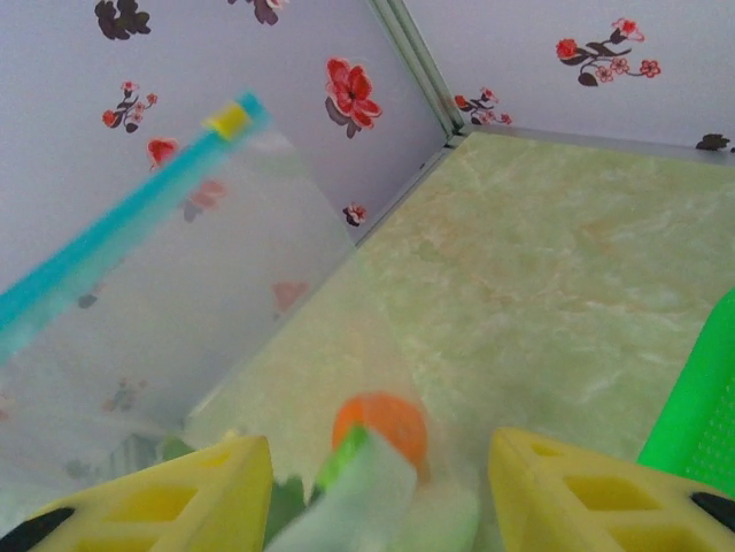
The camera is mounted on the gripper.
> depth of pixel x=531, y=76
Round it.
Depth: 23 in.
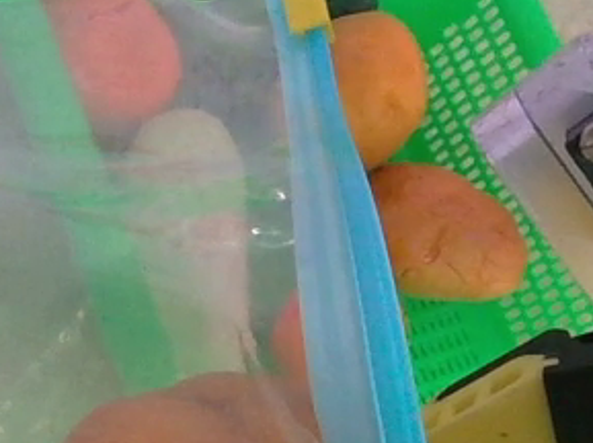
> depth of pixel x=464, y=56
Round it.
Depth: 17 in.
